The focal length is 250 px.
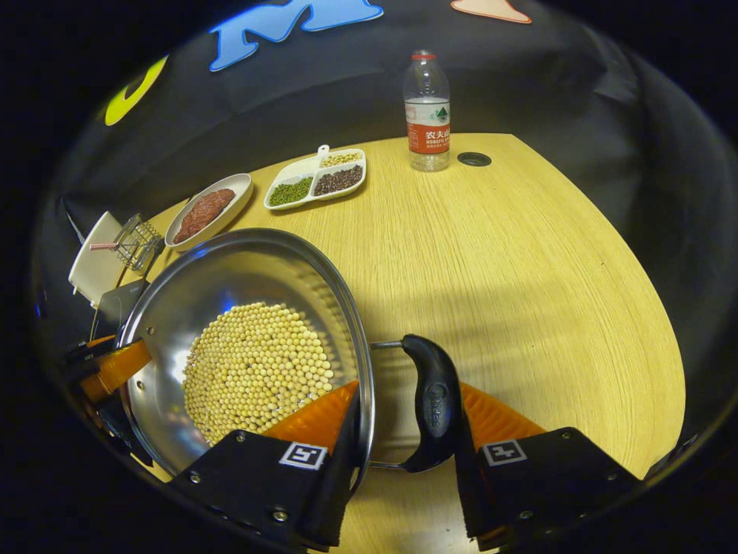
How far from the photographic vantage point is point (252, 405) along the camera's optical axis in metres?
0.16

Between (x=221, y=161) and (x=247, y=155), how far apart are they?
0.08 meters

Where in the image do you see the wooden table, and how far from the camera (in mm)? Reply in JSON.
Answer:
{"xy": [520, 254], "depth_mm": 197}

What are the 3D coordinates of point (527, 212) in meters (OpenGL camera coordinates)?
(0.177, 0.085, -0.228)

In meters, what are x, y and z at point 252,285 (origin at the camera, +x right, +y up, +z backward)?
(-0.111, -0.008, -0.216)

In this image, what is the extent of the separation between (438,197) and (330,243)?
5.57 inches

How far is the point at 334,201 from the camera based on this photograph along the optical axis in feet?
1.02

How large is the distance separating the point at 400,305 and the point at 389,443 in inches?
4.81

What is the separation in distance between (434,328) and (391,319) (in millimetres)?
35

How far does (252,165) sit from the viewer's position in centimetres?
49.3

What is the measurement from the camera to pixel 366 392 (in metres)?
0.10

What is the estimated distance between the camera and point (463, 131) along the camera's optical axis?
0.40m

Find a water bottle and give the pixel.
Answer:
(427, 111)

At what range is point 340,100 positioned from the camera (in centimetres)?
35.8

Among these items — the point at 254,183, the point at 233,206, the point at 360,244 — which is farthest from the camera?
the point at 254,183

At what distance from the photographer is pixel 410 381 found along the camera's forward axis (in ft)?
0.52

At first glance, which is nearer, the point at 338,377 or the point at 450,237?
the point at 338,377

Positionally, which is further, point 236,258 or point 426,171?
point 426,171

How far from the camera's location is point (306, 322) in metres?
0.20
